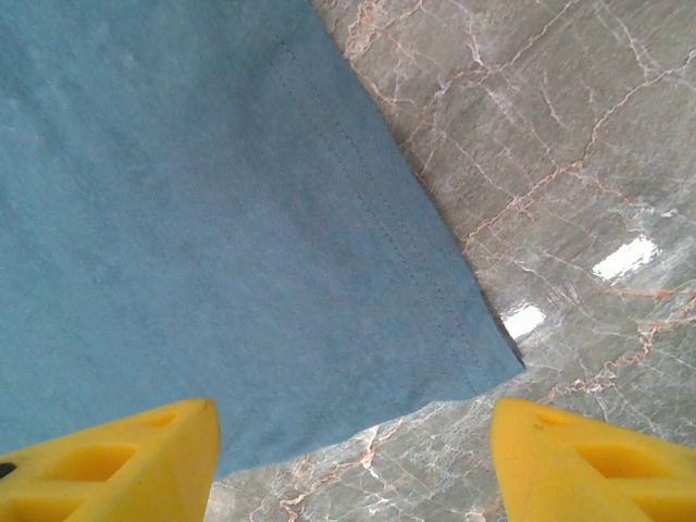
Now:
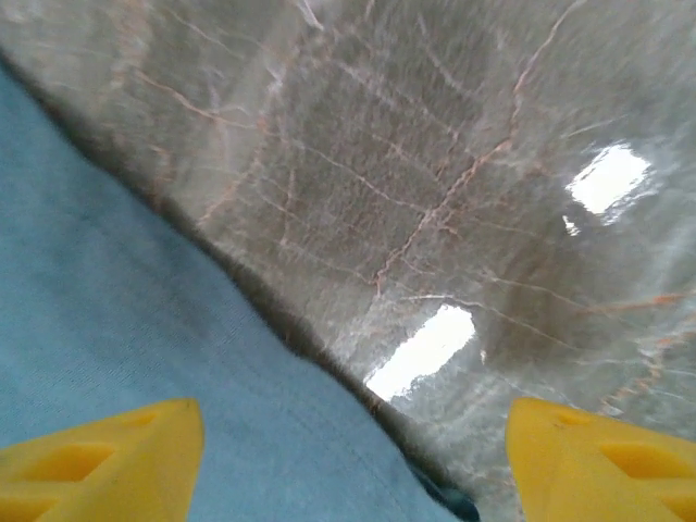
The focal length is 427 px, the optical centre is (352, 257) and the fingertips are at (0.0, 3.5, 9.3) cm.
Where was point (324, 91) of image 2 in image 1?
[470, 103]
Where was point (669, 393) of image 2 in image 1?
[653, 368]
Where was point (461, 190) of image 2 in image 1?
[542, 187]
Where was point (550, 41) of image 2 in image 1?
[622, 104]
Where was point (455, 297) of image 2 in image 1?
[518, 263]
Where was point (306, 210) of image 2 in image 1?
[433, 179]
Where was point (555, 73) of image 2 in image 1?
[621, 124]
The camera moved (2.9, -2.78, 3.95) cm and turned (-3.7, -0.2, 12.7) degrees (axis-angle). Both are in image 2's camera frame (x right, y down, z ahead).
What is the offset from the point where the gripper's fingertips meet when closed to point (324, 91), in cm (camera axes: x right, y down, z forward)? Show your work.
In image 1: (470, 103)
Lens distortion: small
With the camera's turn undone = (470, 103) rotated by (3.7, 0.2, -12.7) degrees = (434, 48)
Parallax in x = 434 − 324 = 110 px
Pixels from centre = 434 − 352 = 82 px
Depth = (focal length × move right − pixels from centre × move ahead) / parallax = (427 × 2.9 − 82 × 3.95) / 110 = (1238.3 − 323.9) / 110 = 914.4 / 110 = 8.3 cm
Right of the camera = (x − centre x) × depth / focal length = (324 − 352) × 8.3 / 427 = -0.5 cm
Down from the camera = (y − centre y) × depth / focal length = (91 − 257) × 8.3 / 427 = -3.2 cm
Offset = (right, down, depth) − fingertips = (-0.5, -3.2, 8.3) − (0.0, 3.5, 9.3) = (-0.5, -6.7, -1.0) cm
Would the fingertips close on that exact spot? no
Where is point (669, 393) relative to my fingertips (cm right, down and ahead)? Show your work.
In image 1: (653, 368)
Lens distortion: small
With the camera's turn undone = (653, 368) rotated by (3.7, 0.2, -12.7) degrees = (666, 271)
Parallax in y = 271 − 393 = -122 px
Pixels from centre = 271 − 257 = 14 px
Depth = (focal length × move down − pixels from centre × move ahead) / parallax = (427 × (-2.78) − 14 × 3.95) / (-122) = (-1187.06 − 55.3) / (-122) = -1242.36 / (-122) = 10.2 cm
Right of the camera = (x − centre x) × depth / focal length = (669 − 352) × 10.2 / 427 = 7.6 cm
Down from the camera = (y − centre y) × depth / focal length = (393 − 257) × 10.2 / 427 = 3.2 cm
Offset = (right, down, depth) − fingertips = (7.6, 3.2, 10.2) − (0.0, 3.5, 9.3) = (7.6, -0.3, 0.9) cm
Would the fingertips close on that exact spot? no
